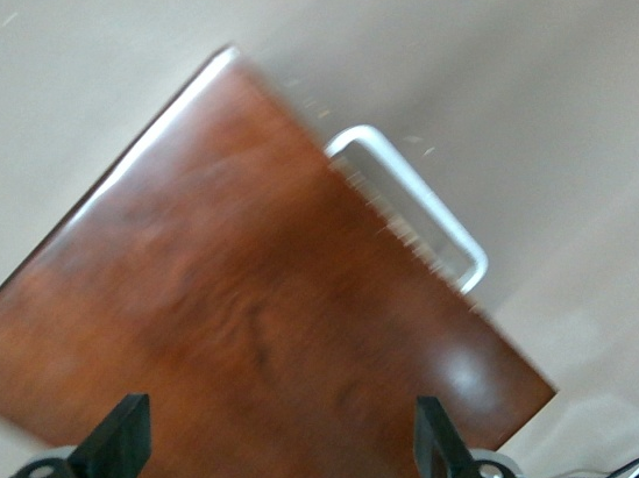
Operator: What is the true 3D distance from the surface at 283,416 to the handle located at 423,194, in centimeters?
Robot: Looks like 29.6 centimeters.
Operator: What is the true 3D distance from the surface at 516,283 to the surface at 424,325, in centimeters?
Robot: Looks like 30.5 centimeters.
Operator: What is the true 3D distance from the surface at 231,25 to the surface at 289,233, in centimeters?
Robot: Looks like 25.6 centimeters.
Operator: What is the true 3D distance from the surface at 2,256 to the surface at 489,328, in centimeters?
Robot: Looks like 45.6 centimeters.
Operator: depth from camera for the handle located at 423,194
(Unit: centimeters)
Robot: Looks like 50.5 centimeters.
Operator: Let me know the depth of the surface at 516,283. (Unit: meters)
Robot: 0.560 meters or so.
